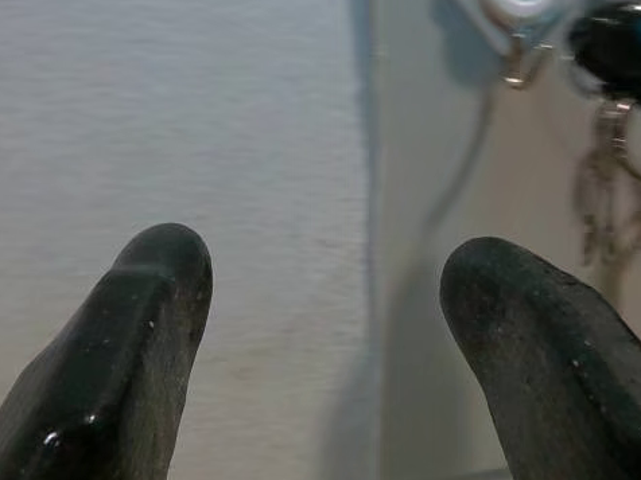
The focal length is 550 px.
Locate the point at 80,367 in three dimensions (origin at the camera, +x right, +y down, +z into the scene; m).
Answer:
(-0.027, 0.014, 0.060)

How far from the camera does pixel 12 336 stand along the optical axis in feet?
0.674

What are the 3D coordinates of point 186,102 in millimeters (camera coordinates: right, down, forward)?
(-49, -50, 196)

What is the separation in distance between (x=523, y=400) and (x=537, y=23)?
0.177 metres

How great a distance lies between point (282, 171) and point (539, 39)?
112 mm

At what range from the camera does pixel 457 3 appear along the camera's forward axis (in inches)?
8.03

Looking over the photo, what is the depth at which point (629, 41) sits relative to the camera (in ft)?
0.551

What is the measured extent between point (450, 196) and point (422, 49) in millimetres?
60

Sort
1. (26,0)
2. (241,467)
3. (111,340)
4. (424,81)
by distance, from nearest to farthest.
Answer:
(111,340) → (26,0) → (424,81) → (241,467)

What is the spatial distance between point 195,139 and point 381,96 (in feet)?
0.237

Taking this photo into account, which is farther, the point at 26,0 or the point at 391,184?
the point at 391,184

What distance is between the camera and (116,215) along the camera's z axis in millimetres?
201

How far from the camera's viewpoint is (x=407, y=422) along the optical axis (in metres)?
0.258

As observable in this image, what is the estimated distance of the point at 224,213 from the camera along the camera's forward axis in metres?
0.211

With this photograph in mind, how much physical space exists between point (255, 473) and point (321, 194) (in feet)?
0.424

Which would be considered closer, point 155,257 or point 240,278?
point 155,257

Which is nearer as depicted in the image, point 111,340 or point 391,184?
point 111,340

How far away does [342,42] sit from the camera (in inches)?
7.95

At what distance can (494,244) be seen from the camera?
97mm

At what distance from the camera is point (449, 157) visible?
22.1 centimetres

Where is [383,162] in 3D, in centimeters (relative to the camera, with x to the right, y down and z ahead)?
(2.4, -3.1, 21.8)

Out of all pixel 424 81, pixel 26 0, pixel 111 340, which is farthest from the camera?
pixel 424 81

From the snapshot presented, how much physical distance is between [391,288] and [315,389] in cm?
5.5
